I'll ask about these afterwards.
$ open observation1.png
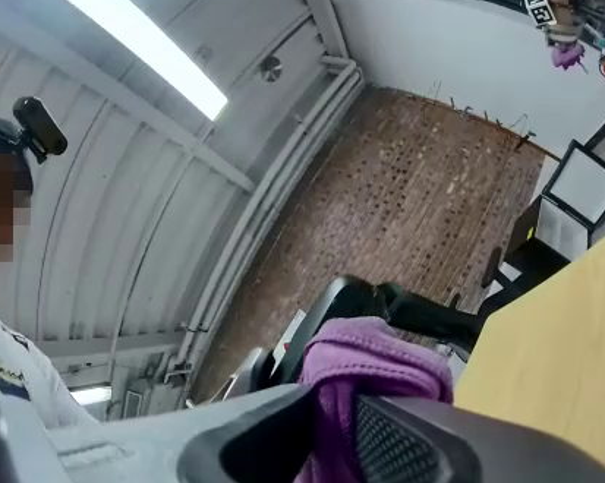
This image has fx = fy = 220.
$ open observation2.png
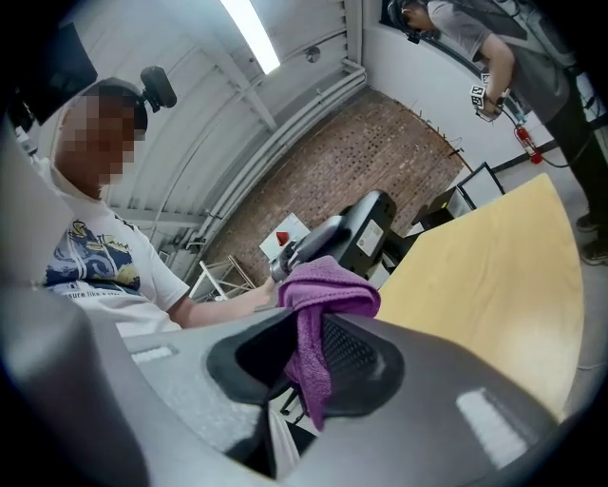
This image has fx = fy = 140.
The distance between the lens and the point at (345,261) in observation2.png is 0.16 m.
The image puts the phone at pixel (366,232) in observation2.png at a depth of 0.16 m.
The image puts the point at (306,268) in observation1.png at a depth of 2.11 m.
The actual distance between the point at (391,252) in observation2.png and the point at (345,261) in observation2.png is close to 1.11 m.
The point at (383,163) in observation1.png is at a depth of 2.07 m.
